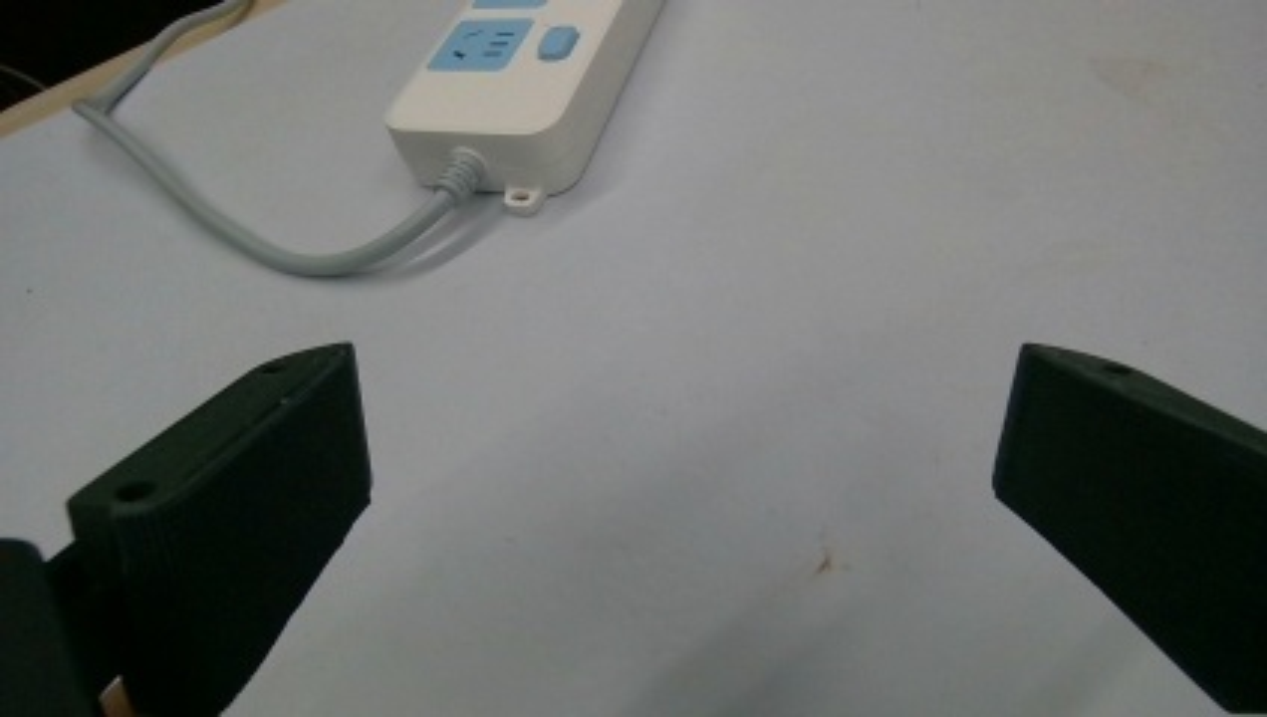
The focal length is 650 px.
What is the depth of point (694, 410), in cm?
17.8
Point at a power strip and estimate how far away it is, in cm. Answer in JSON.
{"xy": [512, 94], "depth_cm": 22.6}
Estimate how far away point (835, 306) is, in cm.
18.9
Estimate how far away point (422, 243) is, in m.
0.23
